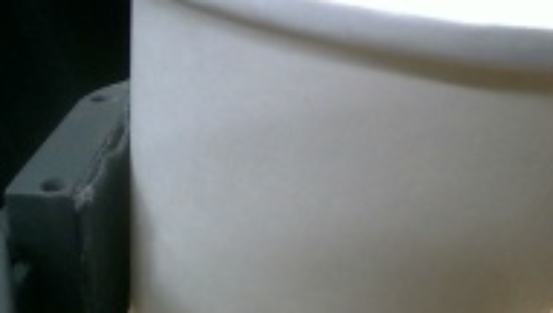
In the actual world, point 508,299 is how far from point 13,143? Give it in m. Round it. Tell me briefly.

The distance of point 508,299 from point 13,143 is about 1.52 m.

How far does the camera sit from point 13,143? Give it in m. Round it. Tell me briefly.

Point 13,143 is at a depth of 1.45 m.

Camera distance of point 238,114? Give it in m. Round it. Tell me briefly.

The photo places point 238,114 at a depth of 0.06 m.

Estimate the real-world distance between point 238,114 and point 525,88. Give it in m. Round it. Use a full sentence.

The actual distance between point 238,114 and point 525,88 is close to 0.03 m.

For this image, determine the depth of point 519,297. Give it in m. Round it. Tell me briefly.

From the lens, point 519,297 is about 0.07 m away.

